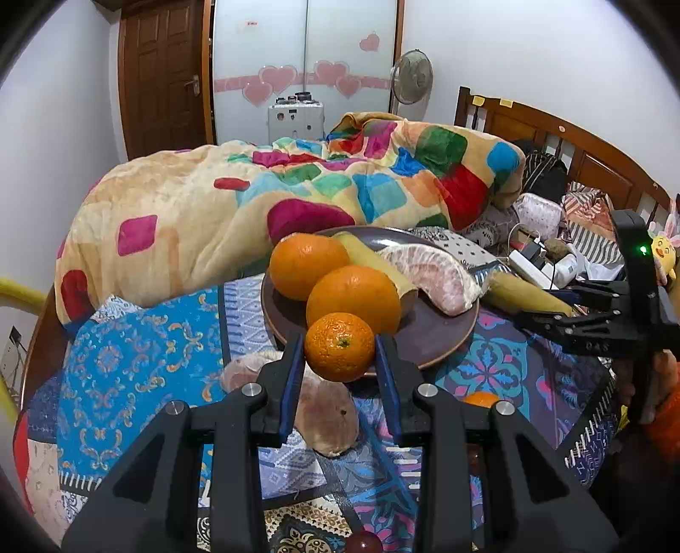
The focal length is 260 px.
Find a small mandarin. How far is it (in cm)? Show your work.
Pixel: (339, 346)
Endpoints: (339, 382), (341, 312)
Size in the image = √((341 − 339)² + (382 − 312)²) = 70 px
Actual size ≈ 3.2 cm
Depth = focal length × actual size ÷ size in the image = 260 × 3.2 ÷ 70 = 11.9 cm
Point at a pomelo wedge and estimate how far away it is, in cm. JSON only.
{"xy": [429, 276], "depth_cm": 22.8}
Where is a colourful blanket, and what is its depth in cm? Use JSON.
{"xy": [255, 200], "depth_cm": 40.9}
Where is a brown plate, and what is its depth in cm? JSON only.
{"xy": [434, 332], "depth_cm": 19.7}
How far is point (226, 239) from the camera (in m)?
0.39
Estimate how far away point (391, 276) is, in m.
0.21
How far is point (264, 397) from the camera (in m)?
0.07
